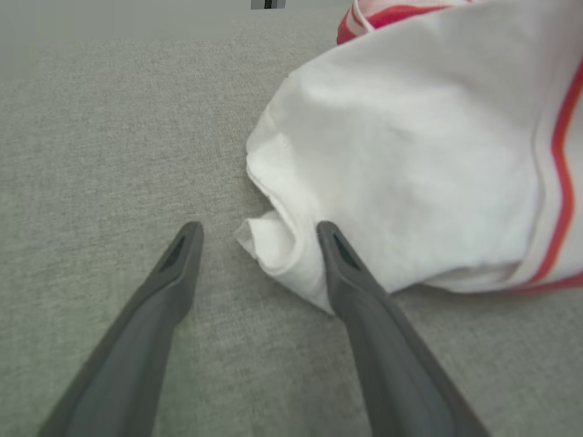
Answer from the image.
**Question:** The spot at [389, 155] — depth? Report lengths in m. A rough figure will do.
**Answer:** Roughly 0.11 meters

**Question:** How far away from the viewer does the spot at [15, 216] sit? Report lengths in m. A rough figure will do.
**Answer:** Roughly 0.10 meters

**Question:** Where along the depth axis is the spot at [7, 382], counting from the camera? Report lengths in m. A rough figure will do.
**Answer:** Roughly 0.07 meters

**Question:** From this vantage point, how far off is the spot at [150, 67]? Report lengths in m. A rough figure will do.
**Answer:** Roughly 0.18 meters

